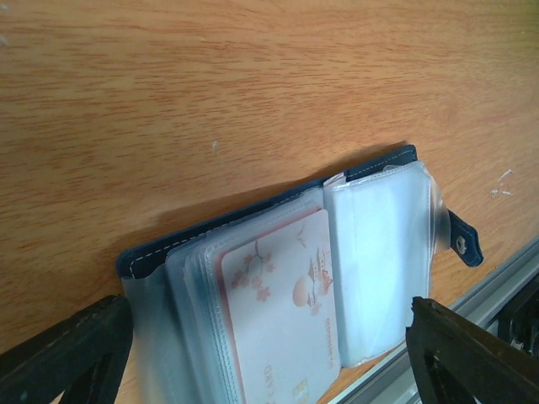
Along the horizontal axis, does the card holder located at (390, 220) sit right of the gripper?
Answer:
Yes
Look at the card holder located at (390, 220): is the pale credit card located at (275, 278) to its left or its right in the photo?
Answer:
Left
